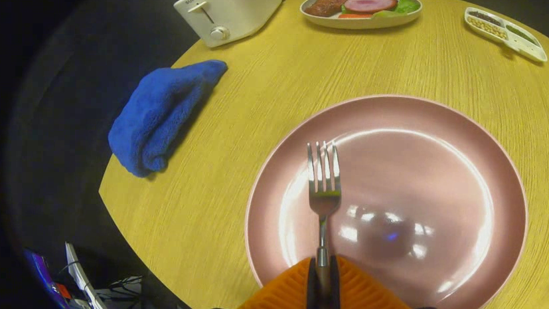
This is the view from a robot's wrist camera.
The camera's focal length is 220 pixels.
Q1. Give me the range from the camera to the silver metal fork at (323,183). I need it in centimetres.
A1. 15.6 cm

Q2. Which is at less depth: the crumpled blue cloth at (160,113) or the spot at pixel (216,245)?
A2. the spot at pixel (216,245)

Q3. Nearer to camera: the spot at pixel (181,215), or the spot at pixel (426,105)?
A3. the spot at pixel (426,105)

